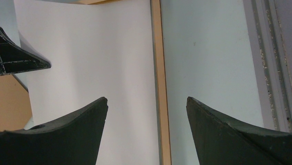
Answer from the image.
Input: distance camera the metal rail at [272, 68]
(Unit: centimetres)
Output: 29 cm
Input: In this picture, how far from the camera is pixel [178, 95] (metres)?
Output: 0.32 m
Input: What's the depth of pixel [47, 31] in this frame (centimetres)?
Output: 40 cm
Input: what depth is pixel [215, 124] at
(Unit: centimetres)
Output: 9 cm
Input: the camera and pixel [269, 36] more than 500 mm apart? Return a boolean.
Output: false
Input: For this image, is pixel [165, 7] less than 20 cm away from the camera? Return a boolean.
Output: false
